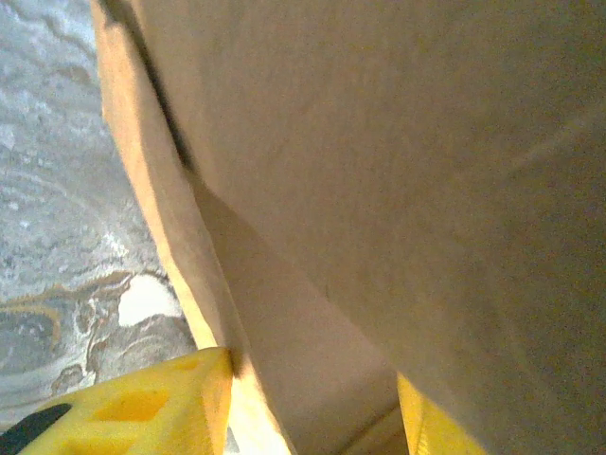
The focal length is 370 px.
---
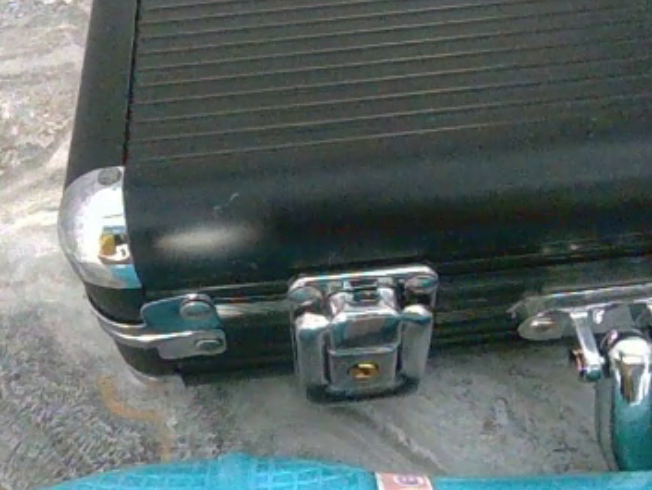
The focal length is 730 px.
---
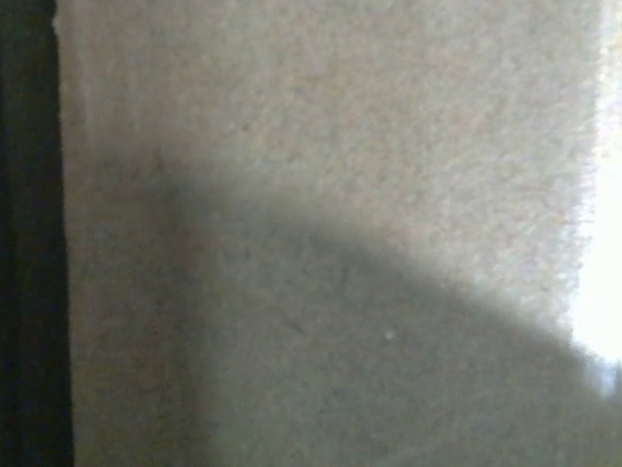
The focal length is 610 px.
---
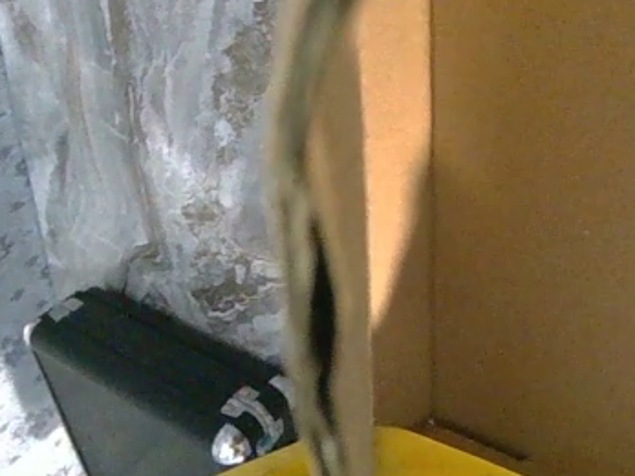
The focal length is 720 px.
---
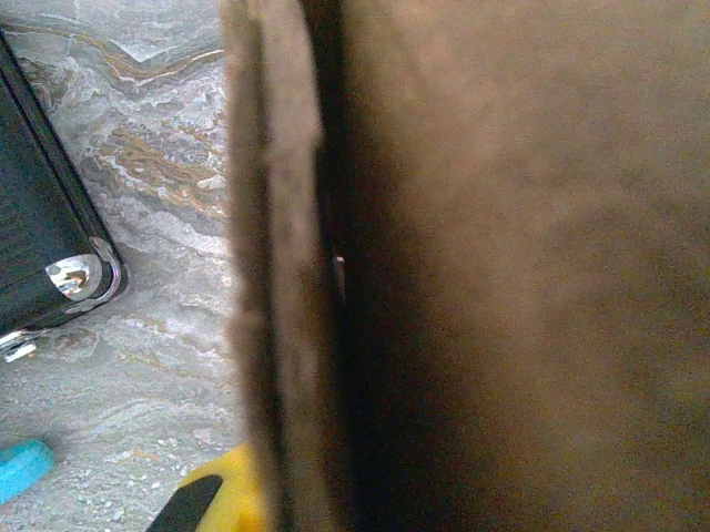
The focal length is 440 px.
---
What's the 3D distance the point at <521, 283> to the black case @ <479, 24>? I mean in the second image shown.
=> It's about 5.2 cm.
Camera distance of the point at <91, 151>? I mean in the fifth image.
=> Depth: 24.4 cm.
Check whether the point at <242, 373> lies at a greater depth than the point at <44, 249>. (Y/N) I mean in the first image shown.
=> N
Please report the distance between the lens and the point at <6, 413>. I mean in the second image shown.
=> About 16.9 cm from the camera.
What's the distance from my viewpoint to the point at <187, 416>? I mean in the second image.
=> Depth: 16.7 cm.
